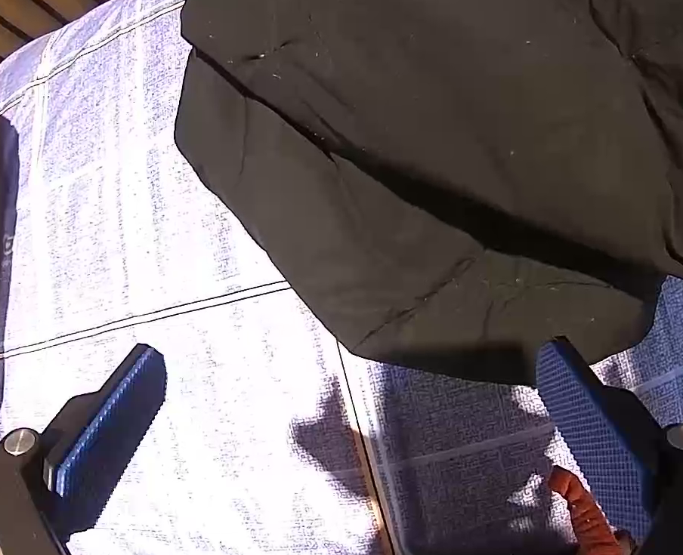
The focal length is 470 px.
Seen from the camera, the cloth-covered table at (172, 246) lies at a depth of 39.3 cm.
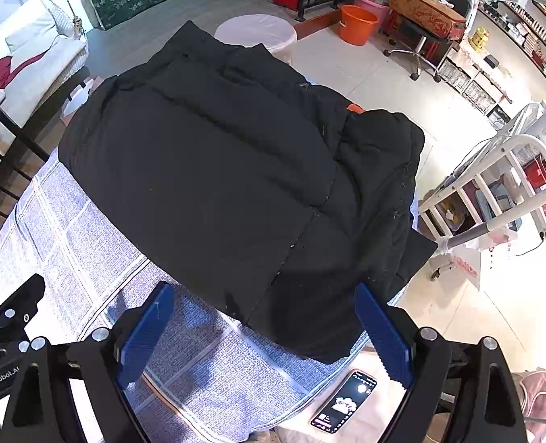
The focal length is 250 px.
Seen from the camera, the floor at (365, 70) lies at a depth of 137.3 cm.
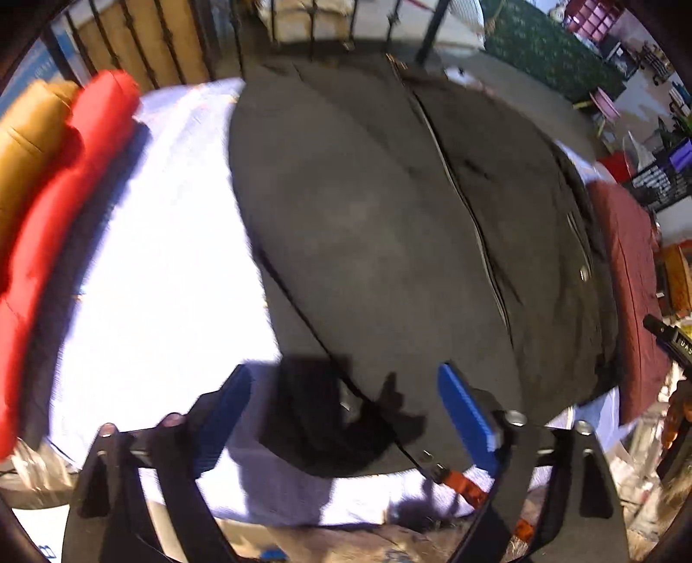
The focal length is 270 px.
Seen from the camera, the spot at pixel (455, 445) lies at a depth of 13.7 cm.
